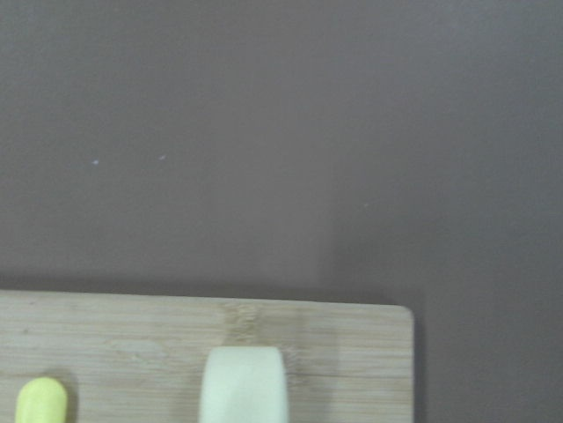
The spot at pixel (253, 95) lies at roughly 0.230 m from the camera.
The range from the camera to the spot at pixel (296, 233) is 0.227 m.
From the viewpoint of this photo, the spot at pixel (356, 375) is 0.206 m away.
